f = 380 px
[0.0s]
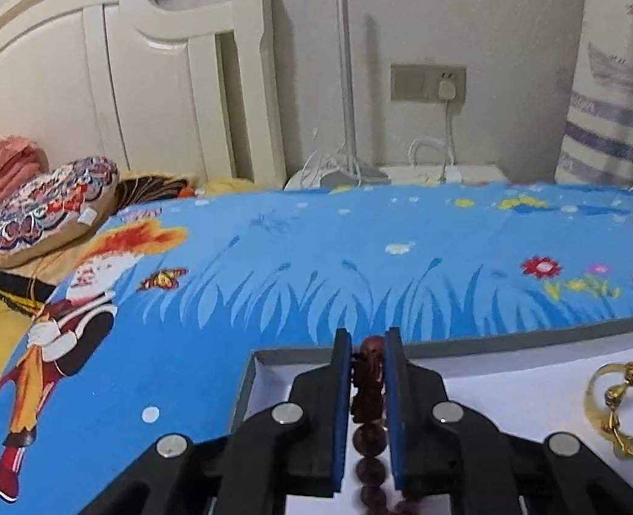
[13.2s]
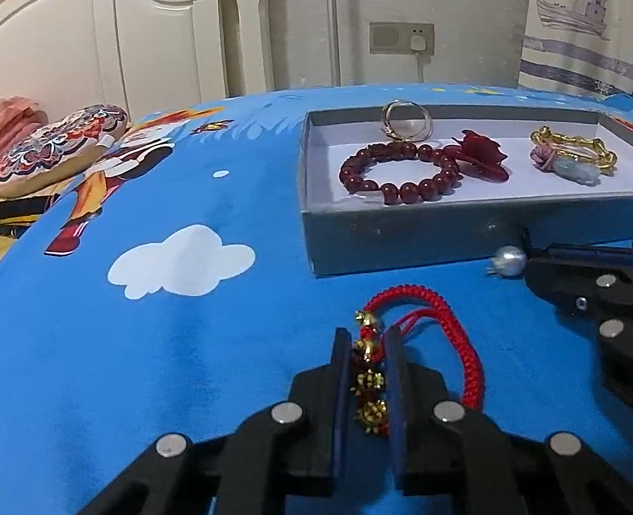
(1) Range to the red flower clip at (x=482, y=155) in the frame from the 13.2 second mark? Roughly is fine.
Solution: 225 millimeters
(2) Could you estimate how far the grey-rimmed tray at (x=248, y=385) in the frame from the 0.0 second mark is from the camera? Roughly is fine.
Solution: 191 millimeters
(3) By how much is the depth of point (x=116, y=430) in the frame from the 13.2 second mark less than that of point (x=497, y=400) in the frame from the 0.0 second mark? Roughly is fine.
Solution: 71 millimeters
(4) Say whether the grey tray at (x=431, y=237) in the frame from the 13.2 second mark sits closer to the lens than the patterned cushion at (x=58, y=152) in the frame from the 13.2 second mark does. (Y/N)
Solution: Y
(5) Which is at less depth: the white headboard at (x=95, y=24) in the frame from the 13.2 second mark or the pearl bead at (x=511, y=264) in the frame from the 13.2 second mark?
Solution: The pearl bead
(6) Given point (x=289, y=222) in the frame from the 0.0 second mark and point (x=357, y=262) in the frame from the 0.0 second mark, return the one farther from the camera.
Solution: Point (x=289, y=222) in the frame from the 0.0 second mark
